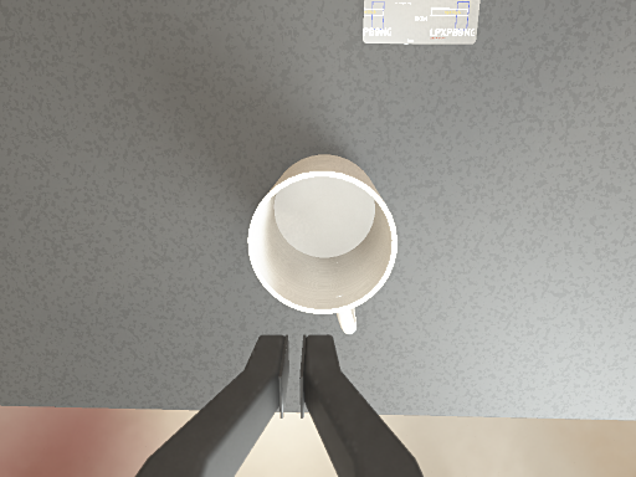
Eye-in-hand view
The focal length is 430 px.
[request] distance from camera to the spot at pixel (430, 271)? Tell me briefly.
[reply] That's 38.2 centimeters.
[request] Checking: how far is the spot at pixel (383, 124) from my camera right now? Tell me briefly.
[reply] I'd say 34.9 centimeters.
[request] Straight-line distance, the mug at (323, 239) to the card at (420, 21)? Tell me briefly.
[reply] Roughly 18.5 centimeters in a straight line.
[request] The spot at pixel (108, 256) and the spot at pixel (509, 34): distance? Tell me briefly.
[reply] The distance is about 37.9 centimeters.
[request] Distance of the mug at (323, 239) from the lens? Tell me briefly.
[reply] Somewhere near 37.2 centimeters.
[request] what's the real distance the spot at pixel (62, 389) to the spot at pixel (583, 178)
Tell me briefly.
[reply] About 51.6 centimeters apart.
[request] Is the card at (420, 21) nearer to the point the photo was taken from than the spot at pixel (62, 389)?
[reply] yes
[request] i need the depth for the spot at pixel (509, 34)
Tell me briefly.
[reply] That's 32.8 centimeters.
